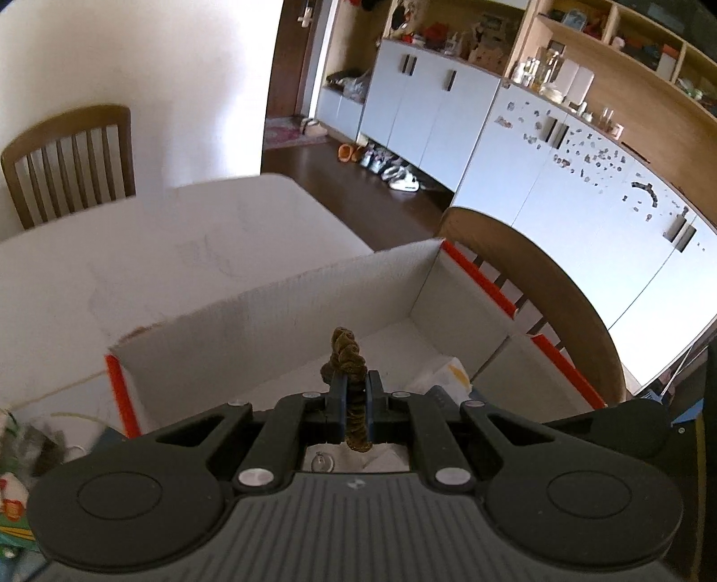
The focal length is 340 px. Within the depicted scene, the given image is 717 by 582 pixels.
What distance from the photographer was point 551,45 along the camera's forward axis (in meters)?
1.299

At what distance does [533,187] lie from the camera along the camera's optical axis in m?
1.539

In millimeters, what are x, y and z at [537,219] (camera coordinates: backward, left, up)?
(-1588, -978, 423)

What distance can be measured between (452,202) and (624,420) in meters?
2.059

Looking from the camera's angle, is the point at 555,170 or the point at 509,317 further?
the point at 555,170

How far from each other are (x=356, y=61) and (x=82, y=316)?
310.0 centimetres

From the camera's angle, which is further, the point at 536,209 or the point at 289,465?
the point at 536,209

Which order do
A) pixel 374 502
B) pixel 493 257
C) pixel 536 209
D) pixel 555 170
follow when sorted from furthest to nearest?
1. pixel 536 209
2. pixel 555 170
3. pixel 493 257
4. pixel 374 502

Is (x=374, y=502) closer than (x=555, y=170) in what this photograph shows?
Yes

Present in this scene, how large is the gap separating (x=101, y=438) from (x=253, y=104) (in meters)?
1.201

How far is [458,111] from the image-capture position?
170.2cm

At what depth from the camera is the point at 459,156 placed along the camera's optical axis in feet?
6.002

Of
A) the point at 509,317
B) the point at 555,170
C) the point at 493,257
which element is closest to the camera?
the point at 509,317

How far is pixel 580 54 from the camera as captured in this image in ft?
3.924

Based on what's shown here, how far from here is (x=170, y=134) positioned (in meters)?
0.929

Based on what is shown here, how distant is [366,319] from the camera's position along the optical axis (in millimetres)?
312

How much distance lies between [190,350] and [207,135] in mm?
1126

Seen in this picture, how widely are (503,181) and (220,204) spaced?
5.488ft

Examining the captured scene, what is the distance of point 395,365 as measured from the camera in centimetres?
31.8

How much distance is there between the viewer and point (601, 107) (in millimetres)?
1262

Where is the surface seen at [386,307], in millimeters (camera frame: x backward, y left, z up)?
(-318, -29, -9)

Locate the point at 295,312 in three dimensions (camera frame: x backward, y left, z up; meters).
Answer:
(-0.239, 0.043, -0.011)

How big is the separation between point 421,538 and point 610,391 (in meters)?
0.478
